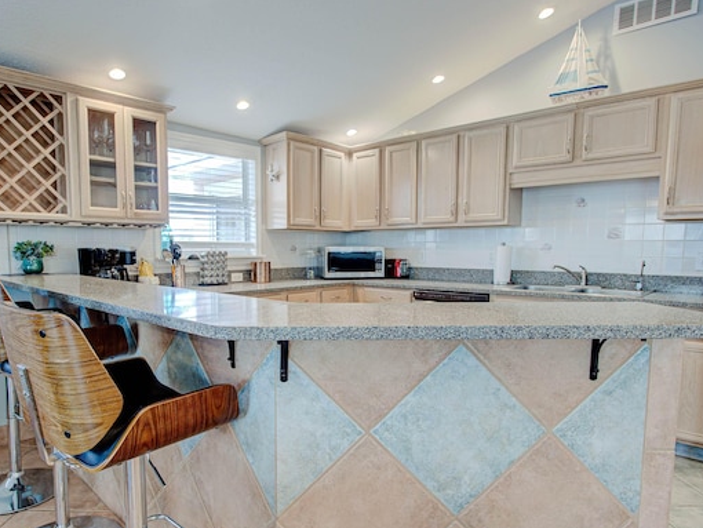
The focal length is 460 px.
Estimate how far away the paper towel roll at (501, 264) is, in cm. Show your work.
Endpoints: (503, 242), (501, 285)
True size ≈ 36.4 cm
Size in the image = √((503 - 501)² + (285 - 242)²) = 43 px
Distance from the camera = focal length × true size / size in the image = 460 × 36.4 / 43 = 389.4 cm
